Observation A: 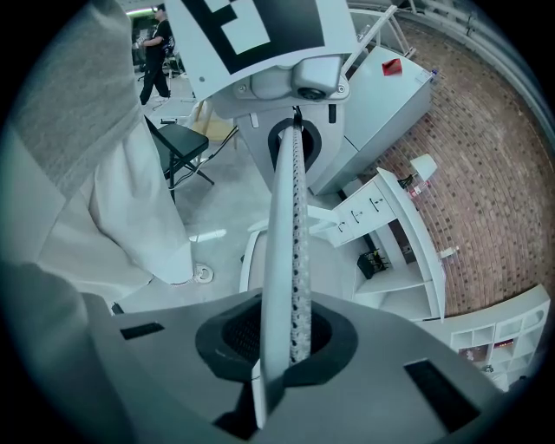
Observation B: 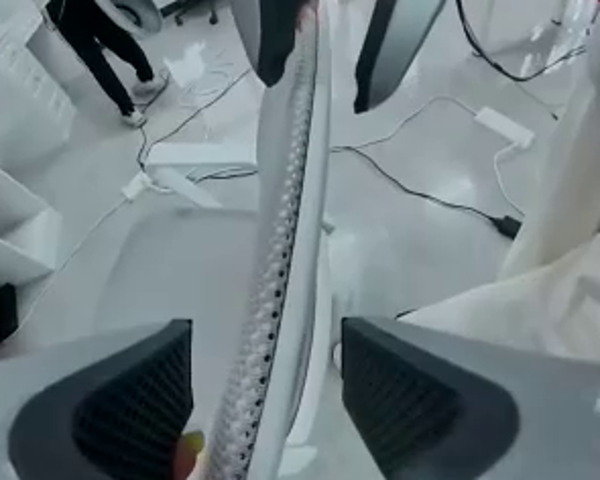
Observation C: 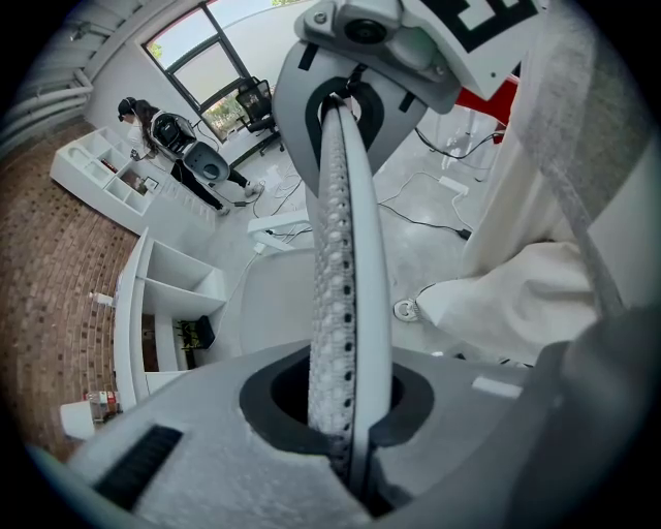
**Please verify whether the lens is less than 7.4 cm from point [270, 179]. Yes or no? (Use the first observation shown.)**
No.

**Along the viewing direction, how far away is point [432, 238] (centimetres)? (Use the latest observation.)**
Approximately 85.2 cm.

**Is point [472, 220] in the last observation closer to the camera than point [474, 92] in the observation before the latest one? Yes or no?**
Yes.

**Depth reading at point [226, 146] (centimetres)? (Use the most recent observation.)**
Approximately 175.6 cm.

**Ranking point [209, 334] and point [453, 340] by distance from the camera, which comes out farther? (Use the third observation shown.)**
Point [209, 334].

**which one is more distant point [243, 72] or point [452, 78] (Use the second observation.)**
Point [243, 72].

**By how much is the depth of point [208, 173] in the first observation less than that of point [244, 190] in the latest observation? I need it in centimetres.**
62.8 cm.

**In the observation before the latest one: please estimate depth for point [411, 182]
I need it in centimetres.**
Approximately 103.5 cm.

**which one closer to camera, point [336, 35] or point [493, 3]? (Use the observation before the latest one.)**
Point [493, 3].

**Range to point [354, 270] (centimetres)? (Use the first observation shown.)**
Approximately 121.6 cm.

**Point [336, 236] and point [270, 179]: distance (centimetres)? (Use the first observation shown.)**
Approximately 117.9 cm.

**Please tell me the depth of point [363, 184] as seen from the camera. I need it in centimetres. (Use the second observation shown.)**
Approximately 107.5 cm.

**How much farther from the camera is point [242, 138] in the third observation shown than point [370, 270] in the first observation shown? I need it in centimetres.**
51.3 cm.

